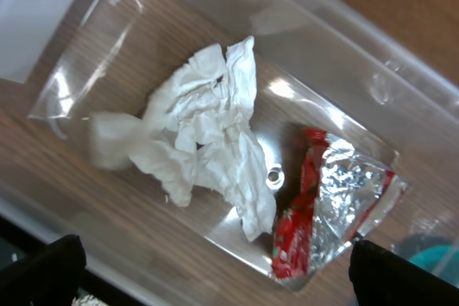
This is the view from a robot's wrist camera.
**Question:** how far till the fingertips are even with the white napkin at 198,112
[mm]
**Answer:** 134 mm.

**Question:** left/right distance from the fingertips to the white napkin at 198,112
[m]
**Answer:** 0.014 m to the left.

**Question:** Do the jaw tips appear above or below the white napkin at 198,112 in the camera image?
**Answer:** Below.

